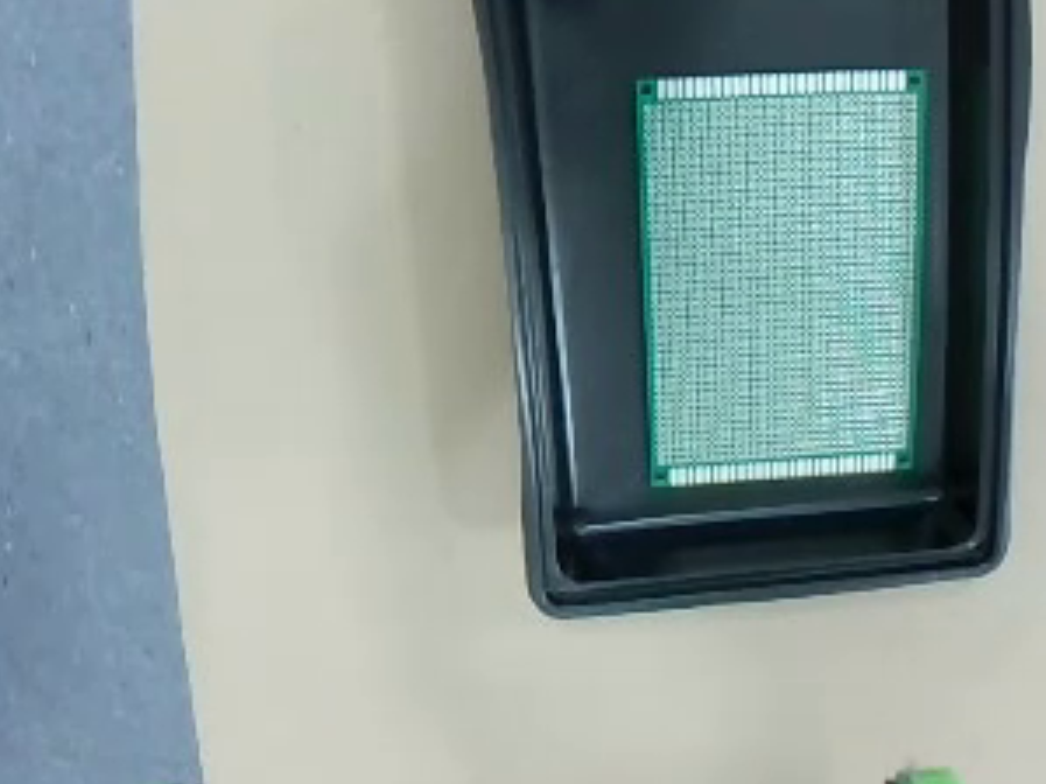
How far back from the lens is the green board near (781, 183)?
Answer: 339 millimeters
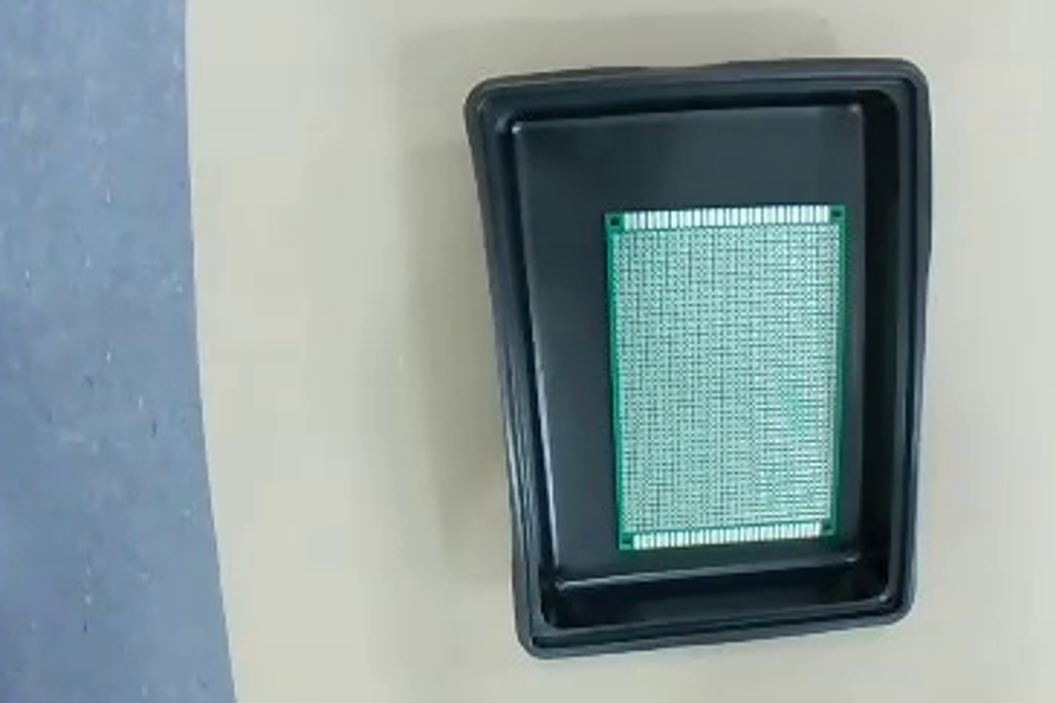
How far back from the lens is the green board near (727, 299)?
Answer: 339 millimeters
